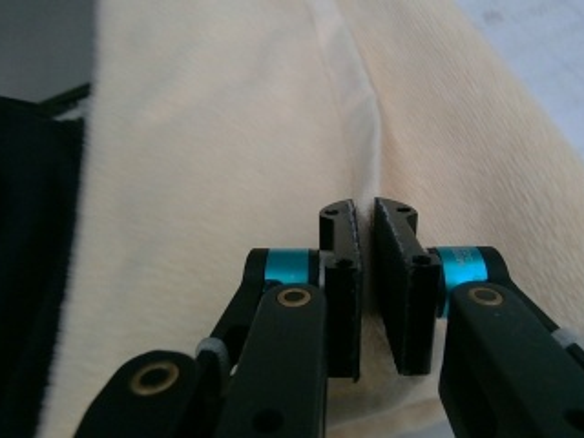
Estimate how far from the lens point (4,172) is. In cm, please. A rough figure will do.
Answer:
28
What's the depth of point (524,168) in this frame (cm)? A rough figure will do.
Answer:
11
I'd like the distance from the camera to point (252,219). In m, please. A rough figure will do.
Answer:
0.15
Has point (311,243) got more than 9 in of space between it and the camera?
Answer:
Nope.
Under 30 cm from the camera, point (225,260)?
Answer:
Yep.
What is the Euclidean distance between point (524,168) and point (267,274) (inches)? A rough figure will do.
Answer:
3
